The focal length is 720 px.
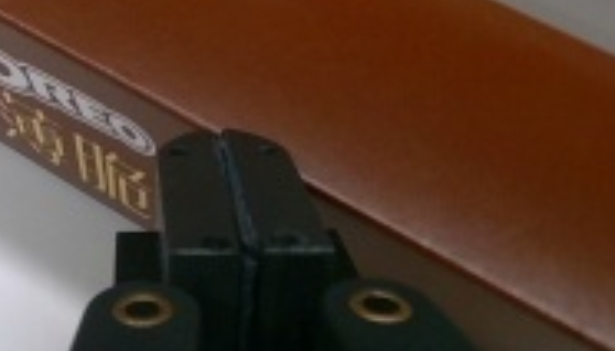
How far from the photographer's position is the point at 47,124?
0.134 m

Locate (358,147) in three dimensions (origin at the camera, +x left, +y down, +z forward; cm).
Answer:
(-0.7, -0.4, 10.6)

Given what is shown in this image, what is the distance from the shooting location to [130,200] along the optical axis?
146 millimetres

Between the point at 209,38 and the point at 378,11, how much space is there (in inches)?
1.16

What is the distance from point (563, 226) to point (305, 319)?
0.053 metres

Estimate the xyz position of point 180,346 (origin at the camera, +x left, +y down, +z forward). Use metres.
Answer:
(0.012, 0.015, 0.065)

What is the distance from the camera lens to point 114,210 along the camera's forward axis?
15.7cm

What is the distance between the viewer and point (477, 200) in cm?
11.3

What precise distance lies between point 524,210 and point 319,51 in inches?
1.56

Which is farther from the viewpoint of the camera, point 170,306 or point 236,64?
point 236,64

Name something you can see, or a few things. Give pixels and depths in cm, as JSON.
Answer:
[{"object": "brown Oreo box", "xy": [319, 57], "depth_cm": 12.2}]

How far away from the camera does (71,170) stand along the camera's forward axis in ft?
0.498

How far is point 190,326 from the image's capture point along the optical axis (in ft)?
0.220

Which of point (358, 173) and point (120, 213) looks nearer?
point (358, 173)

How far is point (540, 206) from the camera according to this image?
0.384 feet

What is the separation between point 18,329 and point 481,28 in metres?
0.106

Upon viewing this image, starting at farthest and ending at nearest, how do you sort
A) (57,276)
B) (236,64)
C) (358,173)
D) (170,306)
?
(57,276) > (236,64) > (358,173) > (170,306)

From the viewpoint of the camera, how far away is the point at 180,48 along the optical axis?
0.118m
